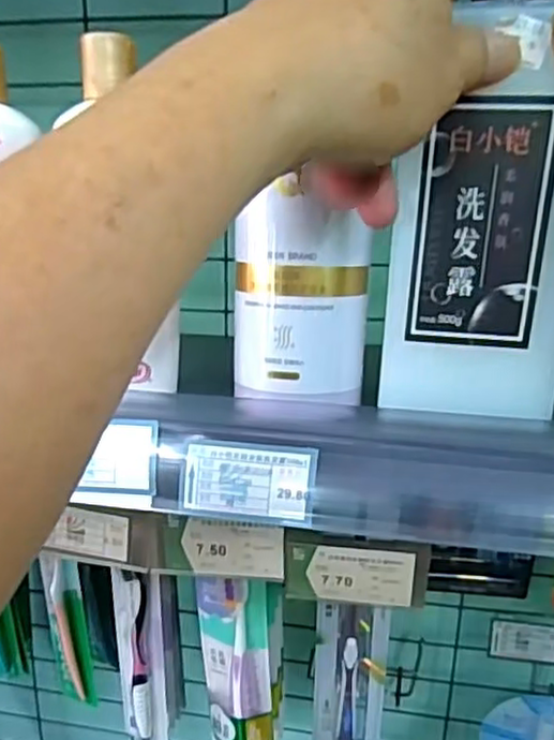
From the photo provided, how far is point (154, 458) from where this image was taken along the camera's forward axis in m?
0.34

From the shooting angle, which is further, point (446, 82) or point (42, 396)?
point (446, 82)

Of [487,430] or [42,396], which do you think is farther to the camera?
[487,430]

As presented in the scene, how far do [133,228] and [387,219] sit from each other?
0.471ft

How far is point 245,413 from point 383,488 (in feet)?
0.26

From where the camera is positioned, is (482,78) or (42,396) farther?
(482,78)

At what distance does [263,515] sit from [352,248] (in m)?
0.13

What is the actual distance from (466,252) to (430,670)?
1.621 feet

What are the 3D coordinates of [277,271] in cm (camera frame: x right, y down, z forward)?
(0.0, -4.2, 34.8)

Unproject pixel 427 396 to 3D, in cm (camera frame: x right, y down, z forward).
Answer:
(7.1, 1.5, 34.5)

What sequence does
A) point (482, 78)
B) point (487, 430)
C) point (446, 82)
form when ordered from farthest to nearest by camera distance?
1. point (487, 430)
2. point (482, 78)
3. point (446, 82)

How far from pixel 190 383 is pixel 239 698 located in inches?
8.94

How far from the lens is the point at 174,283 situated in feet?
0.63

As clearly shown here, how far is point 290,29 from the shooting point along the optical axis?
21.2 cm

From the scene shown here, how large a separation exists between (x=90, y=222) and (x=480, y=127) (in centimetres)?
20.3

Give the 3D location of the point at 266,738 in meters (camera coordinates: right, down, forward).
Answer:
(-0.008, 0.277, 0.501)

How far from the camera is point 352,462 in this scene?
1.170 feet

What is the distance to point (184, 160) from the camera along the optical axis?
18.6cm

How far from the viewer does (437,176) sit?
323 millimetres

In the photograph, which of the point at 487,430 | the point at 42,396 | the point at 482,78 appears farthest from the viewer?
the point at 487,430

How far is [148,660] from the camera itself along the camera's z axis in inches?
20.70

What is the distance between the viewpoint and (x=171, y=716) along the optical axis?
1.866 feet

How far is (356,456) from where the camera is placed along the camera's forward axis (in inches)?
14.02
